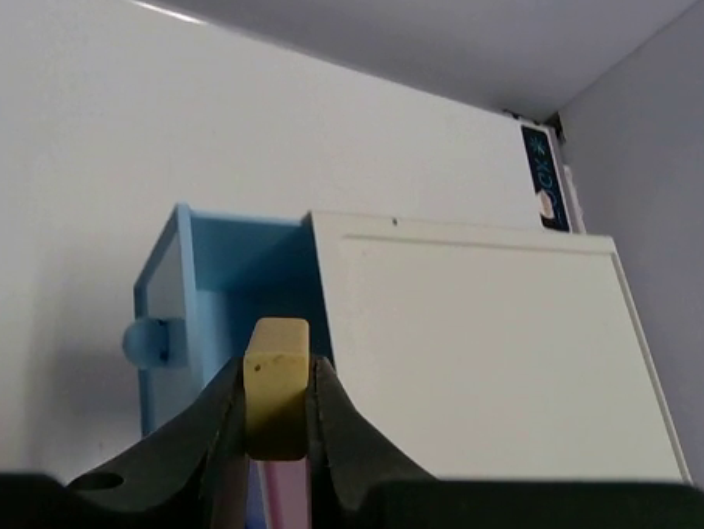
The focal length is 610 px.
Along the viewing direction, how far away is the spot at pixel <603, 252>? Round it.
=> About 31 cm from the camera.
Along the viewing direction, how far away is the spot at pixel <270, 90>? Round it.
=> About 46 cm from the camera.
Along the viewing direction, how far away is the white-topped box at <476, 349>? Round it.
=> About 24 cm from the camera.
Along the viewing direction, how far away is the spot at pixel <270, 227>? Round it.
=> About 23 cm from the camera.
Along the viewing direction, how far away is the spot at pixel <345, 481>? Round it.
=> About 7 cm from the camera.
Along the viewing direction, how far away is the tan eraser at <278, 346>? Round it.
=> About 13 cm from the camera.
